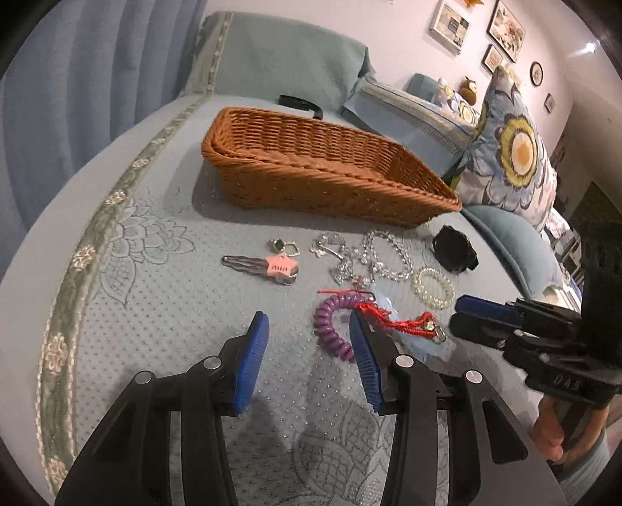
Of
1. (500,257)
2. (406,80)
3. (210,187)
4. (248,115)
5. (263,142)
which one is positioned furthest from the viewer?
(406,80)

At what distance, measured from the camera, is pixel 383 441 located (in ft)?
0.349

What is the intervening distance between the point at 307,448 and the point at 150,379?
0.086m

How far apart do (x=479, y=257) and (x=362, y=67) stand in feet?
3.807

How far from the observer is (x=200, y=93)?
772mm

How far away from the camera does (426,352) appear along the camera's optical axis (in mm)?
160

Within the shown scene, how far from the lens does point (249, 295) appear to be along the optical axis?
0.515 feet

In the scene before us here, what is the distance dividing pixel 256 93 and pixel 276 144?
806mm

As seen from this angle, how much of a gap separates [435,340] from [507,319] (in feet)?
0.224

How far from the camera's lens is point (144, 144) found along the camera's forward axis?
0.287m

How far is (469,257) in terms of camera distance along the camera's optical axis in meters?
0.232

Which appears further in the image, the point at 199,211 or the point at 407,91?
the point at 407,91

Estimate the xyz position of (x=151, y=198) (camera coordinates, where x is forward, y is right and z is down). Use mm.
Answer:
(200, -163, -60)

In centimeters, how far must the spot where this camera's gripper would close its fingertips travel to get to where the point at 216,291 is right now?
6.8

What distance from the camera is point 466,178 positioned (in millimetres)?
444

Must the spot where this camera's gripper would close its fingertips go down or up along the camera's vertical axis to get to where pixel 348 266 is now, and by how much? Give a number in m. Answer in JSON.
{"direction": "up", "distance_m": 0.027}

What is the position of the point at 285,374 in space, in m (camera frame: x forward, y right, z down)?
(0.125, -0.015, 0.067)

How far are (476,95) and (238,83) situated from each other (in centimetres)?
162.9

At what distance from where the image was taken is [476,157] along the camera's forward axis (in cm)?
41.4

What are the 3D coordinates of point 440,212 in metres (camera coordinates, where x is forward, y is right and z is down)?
(0.248, 0.152, -0.052)

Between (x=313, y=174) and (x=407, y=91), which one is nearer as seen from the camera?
(x=313, y=174)

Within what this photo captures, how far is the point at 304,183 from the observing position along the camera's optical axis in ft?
0.634

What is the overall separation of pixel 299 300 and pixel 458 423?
0.426 ft

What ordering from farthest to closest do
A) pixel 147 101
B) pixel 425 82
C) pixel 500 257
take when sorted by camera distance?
pixel 425 82 > pixel 147 101 > pixel 500 257

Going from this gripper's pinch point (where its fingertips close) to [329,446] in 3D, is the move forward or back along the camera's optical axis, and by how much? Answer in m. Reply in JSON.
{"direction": "back", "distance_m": 0.031}

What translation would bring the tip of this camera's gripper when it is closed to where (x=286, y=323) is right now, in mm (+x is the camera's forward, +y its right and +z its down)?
(20, -15, 8)

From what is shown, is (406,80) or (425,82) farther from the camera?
(406,80)
